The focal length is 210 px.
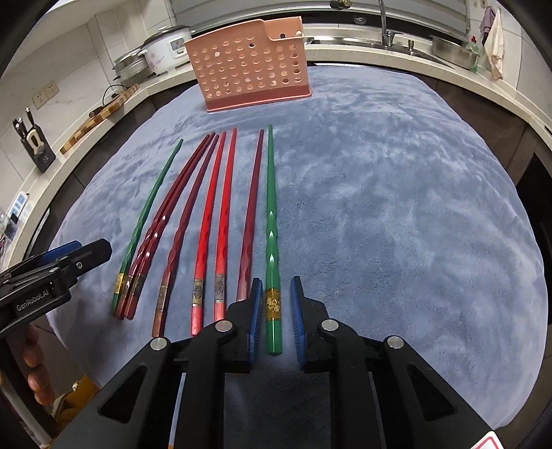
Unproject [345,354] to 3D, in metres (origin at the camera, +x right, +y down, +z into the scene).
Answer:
(0.023, 0.042, 0.062)

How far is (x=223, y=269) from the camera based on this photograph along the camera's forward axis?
0.463 feet

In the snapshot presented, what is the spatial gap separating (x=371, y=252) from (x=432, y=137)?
0.598ft

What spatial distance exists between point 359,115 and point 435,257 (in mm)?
195

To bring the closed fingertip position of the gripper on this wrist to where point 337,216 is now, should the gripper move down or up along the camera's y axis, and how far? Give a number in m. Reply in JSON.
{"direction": "up", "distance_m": 0.048}

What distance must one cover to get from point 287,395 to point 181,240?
0.138 m

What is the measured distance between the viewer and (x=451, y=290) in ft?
0.336

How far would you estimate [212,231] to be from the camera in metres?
0.164

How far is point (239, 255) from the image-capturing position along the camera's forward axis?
0.148m

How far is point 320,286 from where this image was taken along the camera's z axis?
4.94 inches

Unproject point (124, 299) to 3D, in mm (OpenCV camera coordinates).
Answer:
(-128, 56, 138)

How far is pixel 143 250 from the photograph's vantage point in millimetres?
164

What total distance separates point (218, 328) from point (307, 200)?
0.388ft

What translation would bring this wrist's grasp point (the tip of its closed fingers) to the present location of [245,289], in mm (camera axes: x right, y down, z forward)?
(-21, 0, 2)

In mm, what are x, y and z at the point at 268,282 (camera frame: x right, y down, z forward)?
(-6, 31, 131)

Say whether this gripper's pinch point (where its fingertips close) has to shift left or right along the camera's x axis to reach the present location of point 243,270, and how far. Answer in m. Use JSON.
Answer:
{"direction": "left", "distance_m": 0.023}

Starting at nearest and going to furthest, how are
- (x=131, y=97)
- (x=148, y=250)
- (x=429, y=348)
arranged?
(x=429, y=348)
(x=148, y=250)
(x=131, y=97)

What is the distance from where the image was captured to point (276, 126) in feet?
0.776

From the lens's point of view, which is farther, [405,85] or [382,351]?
[405,85]

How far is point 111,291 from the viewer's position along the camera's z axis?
0.482 feet

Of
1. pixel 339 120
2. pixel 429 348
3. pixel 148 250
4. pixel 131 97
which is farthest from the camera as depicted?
pixel 131 97

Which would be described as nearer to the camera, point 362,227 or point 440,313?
point 440,313

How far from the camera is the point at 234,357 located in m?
0.065

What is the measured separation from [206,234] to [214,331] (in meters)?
0.099

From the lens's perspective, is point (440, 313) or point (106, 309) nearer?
point (440, 313)

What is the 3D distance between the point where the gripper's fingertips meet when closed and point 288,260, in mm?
21

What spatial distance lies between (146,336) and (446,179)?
0.939ft
